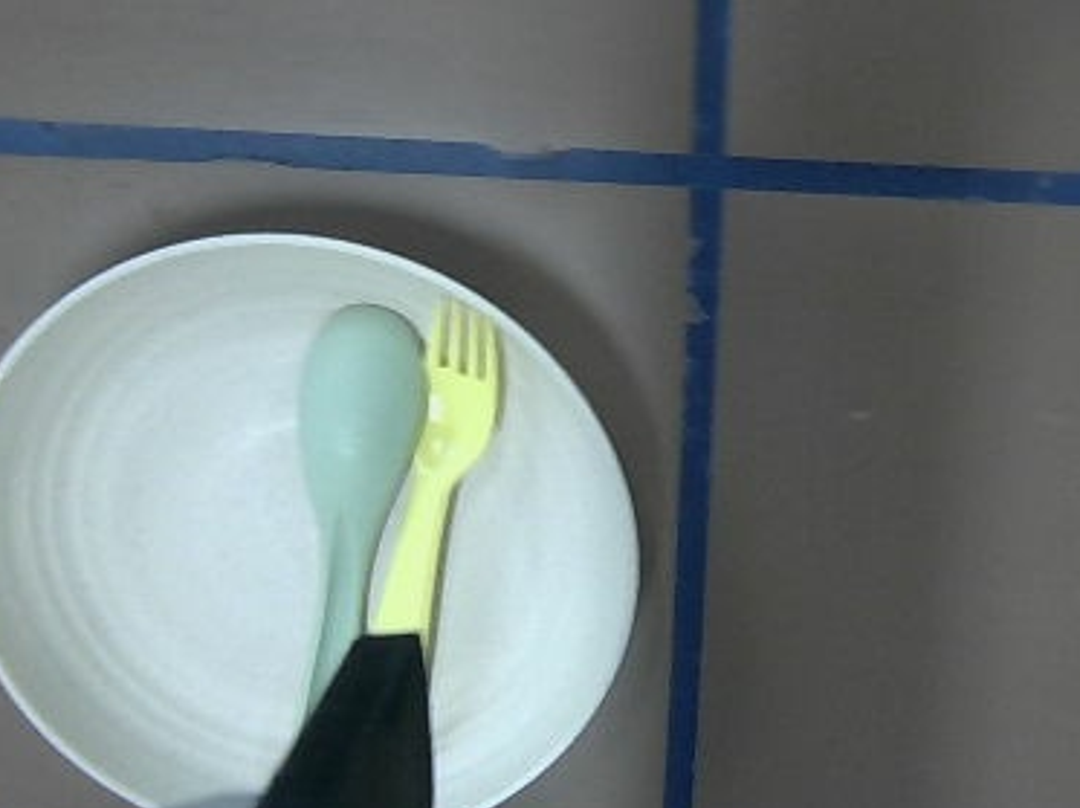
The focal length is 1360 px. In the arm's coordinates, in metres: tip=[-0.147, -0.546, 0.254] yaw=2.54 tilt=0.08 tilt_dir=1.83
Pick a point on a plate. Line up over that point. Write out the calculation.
Plate: at (134, 534)
Spot straight below the gripper: (735, 246)
Gap right in the picture ≈ -0.189 m
Gap up in the picture ≈ -0.086 m
Picture right, in the arm's axes = (cos(yaw), sin(yaw)) = (cos(2.54), sin(2.54)) = (-0.824, 0.566)
Picture up, in the arm's axes = (-sin(yaw), cos(yaw)) = (-0.566, -0.824)
Move = gap right · picture right + gap up · picture up = -0.189 · (-0.824, 0.566) + (-0.086) · (-0.566, -0.824) = (0.204, -0.036) m
New position = tip + move = (-0.147, -0.546) + (0.204, -0.036) = (0.057, -0.582) m
Distance to move = √(0.204² + (-0.036)²) = 0.207 m
Lined up already (within 0.02 m)? 0.207 ≥ 0.02, so no
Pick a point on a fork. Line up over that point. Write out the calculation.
Fork: at (461, 351)
Spot straight below the gripper: (735, 246)
Gap right in the picture ≈ -0.082 m
Gap up in the picture ≈ -0.027 m
Picture right, in the arm's axes = (cos(yaw), sin(yaw)) = (cos(2.54), sin(2.54)) = (-0.824, 0.566)
Picture up, in the arm's axes = (-sin(yaw), cos(yaw)) = (-0.566, -0.824)
Move = gap right · picture right + gap up · picture up = -0.082 · (-0.824, 0.566) + (-0.027) · (-0.566, -0.824) = (0.083, -0.024) m
New position = tip + move = (-0.147, -0.546) + (0.083, -0.024) = (-0.064, -0.570) m
Distance to move = √(0.083² + (-0.024)²) = 0.086 m
Lined up already (within 0.02 m)? 0.086 ≥ 0.02, so no
